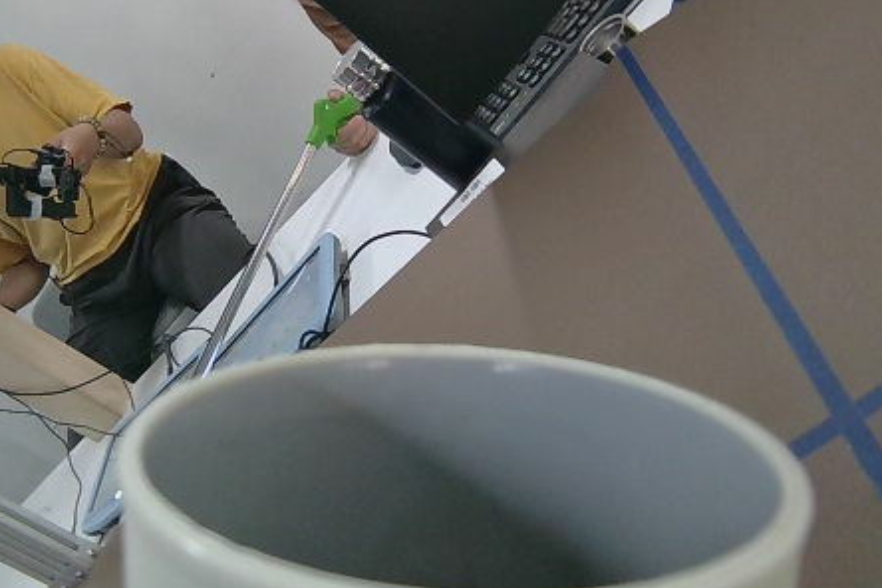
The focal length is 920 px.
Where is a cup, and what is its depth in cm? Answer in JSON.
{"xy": [382, 535], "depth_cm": 15.7}
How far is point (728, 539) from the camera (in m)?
0.126
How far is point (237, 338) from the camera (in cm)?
133.5
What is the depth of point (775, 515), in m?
0.110
